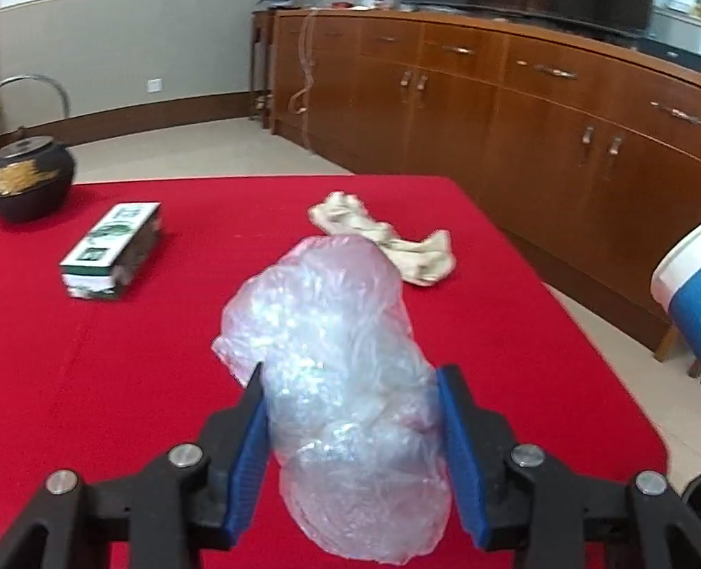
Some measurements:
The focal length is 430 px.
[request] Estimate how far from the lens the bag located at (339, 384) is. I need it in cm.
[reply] 10.1 cm
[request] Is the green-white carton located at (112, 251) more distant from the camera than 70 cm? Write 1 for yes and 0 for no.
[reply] 0
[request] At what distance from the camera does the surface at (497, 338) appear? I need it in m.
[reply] 0.333 m
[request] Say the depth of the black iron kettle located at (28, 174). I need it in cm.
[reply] 40.9 cm
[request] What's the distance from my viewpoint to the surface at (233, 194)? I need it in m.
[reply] 0.541 m
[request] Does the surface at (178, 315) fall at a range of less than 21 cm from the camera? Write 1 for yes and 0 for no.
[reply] 0
